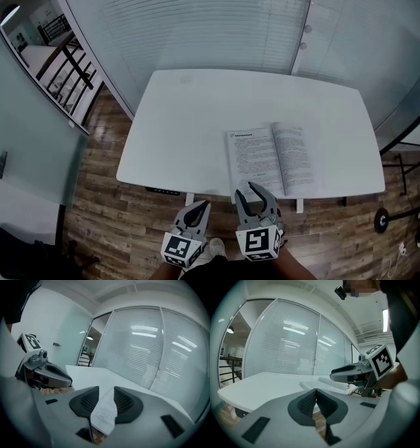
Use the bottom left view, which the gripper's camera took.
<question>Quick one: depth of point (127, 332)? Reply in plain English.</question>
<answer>The camera is 69.3 cm from point (127, 332).</answer>
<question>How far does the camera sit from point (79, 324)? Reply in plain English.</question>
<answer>Maybe 118.8 cm.</answer>
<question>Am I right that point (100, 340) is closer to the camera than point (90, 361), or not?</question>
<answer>yes</answer>
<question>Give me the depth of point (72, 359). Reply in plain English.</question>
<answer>About 141.0 cm from the camera.</answer>
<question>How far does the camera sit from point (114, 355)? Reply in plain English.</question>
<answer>Around 78.6 cm.</answer>
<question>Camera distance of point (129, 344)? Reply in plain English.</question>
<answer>Depth: 66.0 cm.</answer>
